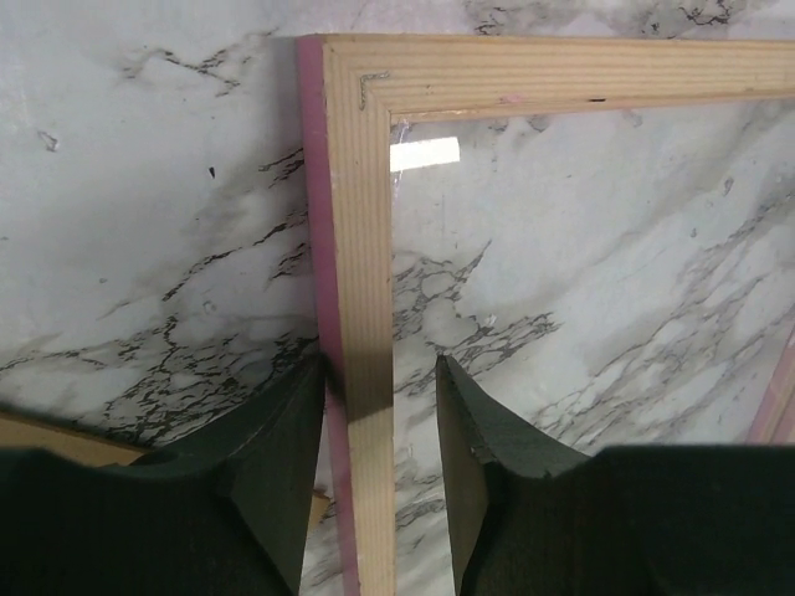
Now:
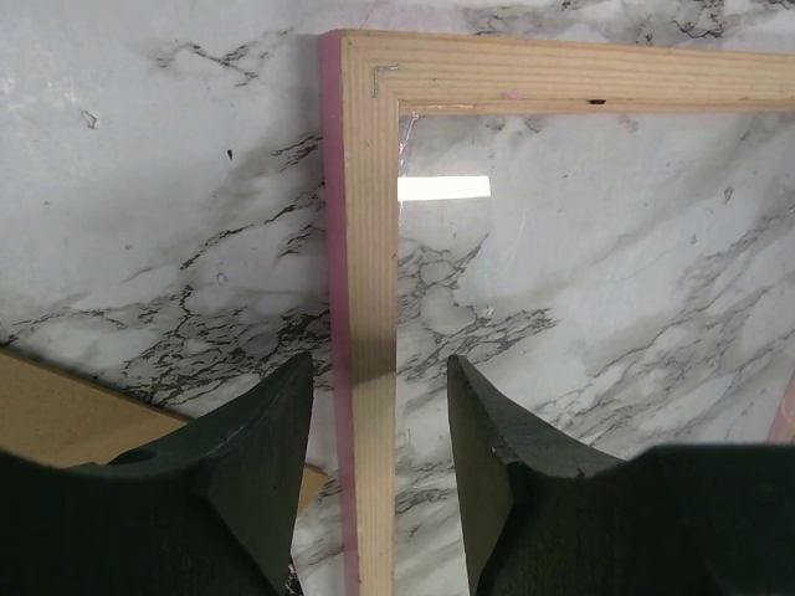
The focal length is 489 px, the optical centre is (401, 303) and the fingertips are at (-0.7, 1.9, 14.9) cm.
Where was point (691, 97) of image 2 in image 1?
[695, 91]
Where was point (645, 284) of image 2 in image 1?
[646, 281]
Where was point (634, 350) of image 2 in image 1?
[634, 347]
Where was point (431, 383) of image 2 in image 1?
[433, 396]
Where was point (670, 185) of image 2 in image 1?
[672, 180]
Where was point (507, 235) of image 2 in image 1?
[510, 241]
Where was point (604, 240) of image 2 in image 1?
[607, 239]
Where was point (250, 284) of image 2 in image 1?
[240, 311]
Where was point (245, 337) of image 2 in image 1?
[237, 366]
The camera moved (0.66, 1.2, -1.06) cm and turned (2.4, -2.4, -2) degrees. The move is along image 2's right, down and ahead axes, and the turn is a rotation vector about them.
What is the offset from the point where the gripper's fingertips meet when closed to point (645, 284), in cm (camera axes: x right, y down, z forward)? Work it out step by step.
Match in image 1: (646, 281)
Lens distortion: small
With the camera's turn undone = (646, 281) rotated by (-2.4, 2.4, 2) degrees = (672, 310)
Shift in x = 672 - 645 = 27 px
Pixels from centre = 672 - 401 = 271 px
Depth = (focal length · move right - pixels from centre · move ahead) / shift = (489 · 0.66 - 271 · (-1.06)) / 27 = (322.74 - (-287.26)) / 27 = 610 / 27 = 22.6 cm
Right of the camera = (x - centre x) · depth / focal length = (645 - 401) · 22.6 / 489 = 11.3 cm
Down from the camera = (y - centre y) · depth / focal length = (284 - 303) · 22.6 / 489 = -0.9 cm
Offset = (right, down, depth) - fingertips = (11.3, -0.9, 22.6) - (-0.7, 1.9, 14.9) = (12.0, -2.8, 7.7) cm
If I closed now, would that point be between the fingertips? no
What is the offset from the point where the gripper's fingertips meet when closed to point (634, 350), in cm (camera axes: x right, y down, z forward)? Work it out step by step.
Match in image 1: (634, 347)
Lens distortion: small
With the camera's turn undone = (634, 347) rotated by (-2.4, 2.4, 2) degrees = (659, 378)
Shift in y = 378 - 350 = 28 px
Pixels from centre = 378 - 303 = 75 px
Depth = (focal length · move down - pixels from centre · move ahead) / shift = (489 · 1.2 - 75 · (-1.06)) / 28 = (586.8 - (-79.5)) / 28 = 666.3 / 28 = 23.8 cm
Right of the camera = (x - centre x) · depth / focal length = (634 - 401) · 23.8 / 489 = 11.3 cm
Down from the camera = (y - centre y) · depth / focal length = (350 - 303) · 23.8 / 489 = 2.3 cm
Offset = (right, down, depth) - fingertips = (11.3, 2.3, 23.8) - (-0.7, 1.9, 14.9) = (12.0, 0.4, 8.9) cm
If I closed now, would that point be between the fingertips? no
